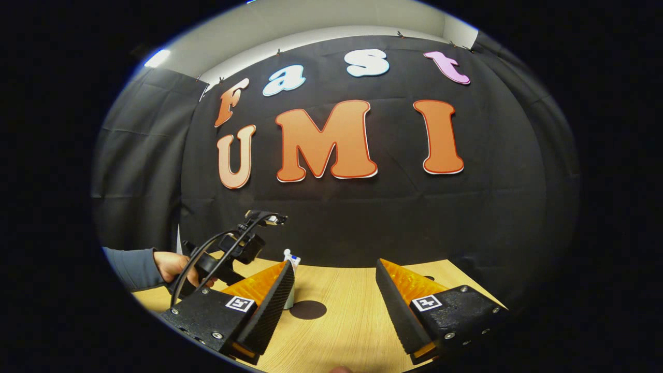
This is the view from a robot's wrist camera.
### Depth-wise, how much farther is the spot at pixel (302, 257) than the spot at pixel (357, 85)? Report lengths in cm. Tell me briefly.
About 11.9 centimeters further away.

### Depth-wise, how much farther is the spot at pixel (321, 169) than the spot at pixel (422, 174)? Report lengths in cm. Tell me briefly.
About 9.0 centimeters further away.

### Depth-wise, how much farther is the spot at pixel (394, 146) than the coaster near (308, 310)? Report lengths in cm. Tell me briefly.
About 15.8 centimeters further away.

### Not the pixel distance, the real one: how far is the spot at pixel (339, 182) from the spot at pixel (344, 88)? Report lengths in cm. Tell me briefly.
40.5 centimeters

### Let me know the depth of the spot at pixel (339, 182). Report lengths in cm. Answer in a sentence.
The depth is 53.8 centimeters.

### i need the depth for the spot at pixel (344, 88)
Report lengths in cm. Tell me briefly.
50.9 centimeters or so.

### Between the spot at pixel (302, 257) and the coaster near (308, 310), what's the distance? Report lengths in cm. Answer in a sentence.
It comes to 30.8 centimeters.

